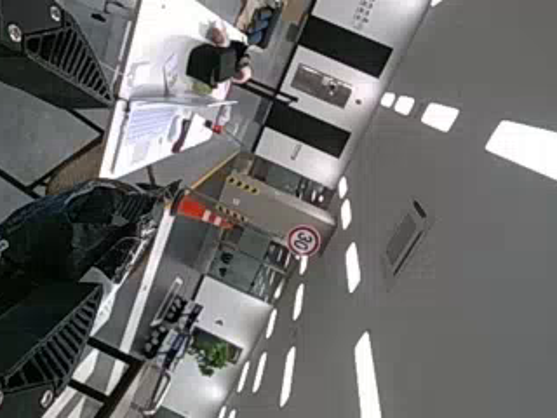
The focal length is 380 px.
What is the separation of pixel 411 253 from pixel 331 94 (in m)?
6.098

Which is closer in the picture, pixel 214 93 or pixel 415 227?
pixel 214 93

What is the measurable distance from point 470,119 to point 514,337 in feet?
8.135

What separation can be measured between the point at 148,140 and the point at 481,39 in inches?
184.93

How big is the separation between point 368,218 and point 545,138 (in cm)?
337.0

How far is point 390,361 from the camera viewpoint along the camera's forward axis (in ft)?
11.140

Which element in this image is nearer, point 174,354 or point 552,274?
point 552,274

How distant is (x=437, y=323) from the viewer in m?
2.977

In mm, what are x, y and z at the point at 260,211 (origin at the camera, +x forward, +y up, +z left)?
(7793, -53, 395)

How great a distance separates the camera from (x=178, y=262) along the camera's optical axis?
7.545m

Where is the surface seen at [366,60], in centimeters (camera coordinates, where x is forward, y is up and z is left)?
(891.7, 347.4, -202.4)

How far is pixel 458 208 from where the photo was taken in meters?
3.427

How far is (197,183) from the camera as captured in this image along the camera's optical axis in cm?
593.8

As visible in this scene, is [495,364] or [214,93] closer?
[214,93]

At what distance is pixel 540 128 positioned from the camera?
9.181 feet

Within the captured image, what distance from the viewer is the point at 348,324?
478.0cm

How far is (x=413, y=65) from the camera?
741.9 cm
